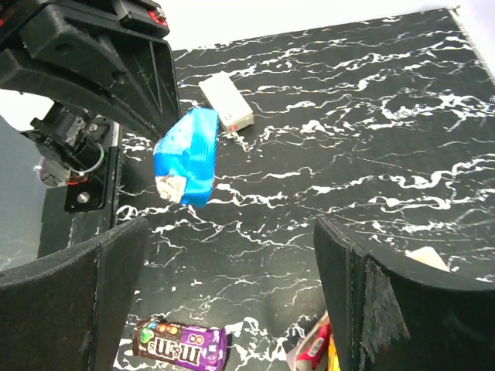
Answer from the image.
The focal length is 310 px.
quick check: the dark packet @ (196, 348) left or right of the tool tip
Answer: left
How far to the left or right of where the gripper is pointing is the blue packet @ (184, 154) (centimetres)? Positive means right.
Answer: -2.6
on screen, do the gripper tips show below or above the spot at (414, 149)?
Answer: Below
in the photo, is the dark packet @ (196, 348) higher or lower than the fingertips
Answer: Lower
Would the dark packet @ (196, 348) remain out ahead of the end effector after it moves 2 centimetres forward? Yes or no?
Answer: No
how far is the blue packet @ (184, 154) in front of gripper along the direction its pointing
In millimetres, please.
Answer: 37
